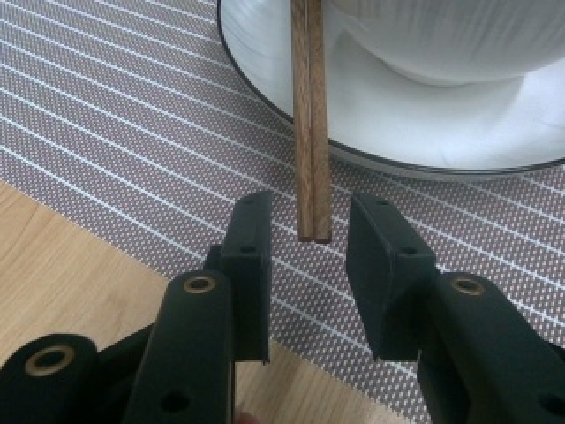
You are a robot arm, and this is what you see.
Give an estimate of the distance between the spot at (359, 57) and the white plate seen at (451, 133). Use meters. Roughly 0.05 meters
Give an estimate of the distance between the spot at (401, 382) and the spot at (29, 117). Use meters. Roughly 0.20 meters
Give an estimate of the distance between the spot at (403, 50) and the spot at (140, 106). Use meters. Roughly 0.12 meters
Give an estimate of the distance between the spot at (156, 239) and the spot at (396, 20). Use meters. Roughly 0.11 meters
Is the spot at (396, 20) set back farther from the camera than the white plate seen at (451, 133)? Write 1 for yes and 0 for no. 0
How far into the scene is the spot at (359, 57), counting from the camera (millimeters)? Roughly 174 millimeters
